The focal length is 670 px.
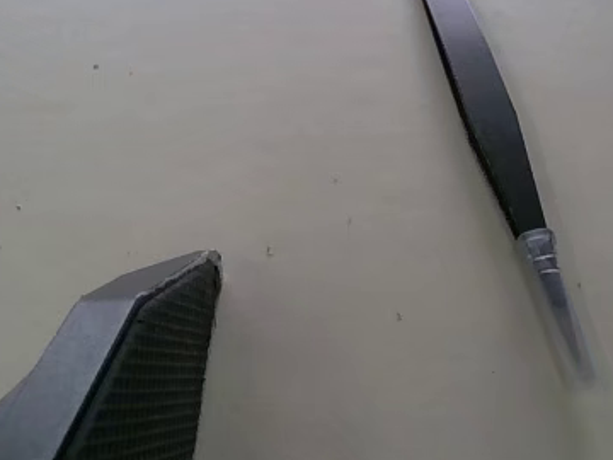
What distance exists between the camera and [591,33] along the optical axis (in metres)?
0.126

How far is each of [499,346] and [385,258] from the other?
0.022m

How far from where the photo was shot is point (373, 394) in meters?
0.092

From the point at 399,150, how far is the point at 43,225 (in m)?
0.058

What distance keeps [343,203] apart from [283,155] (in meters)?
0.014

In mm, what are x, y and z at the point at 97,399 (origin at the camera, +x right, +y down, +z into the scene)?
(-19, 15, 64)

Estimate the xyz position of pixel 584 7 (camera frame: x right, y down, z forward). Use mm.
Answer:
(57, -45, 130)

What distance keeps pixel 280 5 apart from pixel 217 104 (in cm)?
2.7

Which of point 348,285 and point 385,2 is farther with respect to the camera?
point 385,2

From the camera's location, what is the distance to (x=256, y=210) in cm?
11.0

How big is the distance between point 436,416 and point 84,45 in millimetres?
93

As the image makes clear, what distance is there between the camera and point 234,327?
10.0cm

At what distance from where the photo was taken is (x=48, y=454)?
0.059 meters

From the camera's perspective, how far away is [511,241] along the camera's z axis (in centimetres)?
10.2

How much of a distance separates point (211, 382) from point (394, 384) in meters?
0.025

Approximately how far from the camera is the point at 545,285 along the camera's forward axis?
0.095m

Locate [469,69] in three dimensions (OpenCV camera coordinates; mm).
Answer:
(29, -29, 117)

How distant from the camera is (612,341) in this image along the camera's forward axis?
9.4cm

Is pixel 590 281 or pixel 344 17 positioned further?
pixel 344 17

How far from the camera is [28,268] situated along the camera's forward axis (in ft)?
0.349

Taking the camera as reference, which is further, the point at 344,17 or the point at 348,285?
the point at 344,17
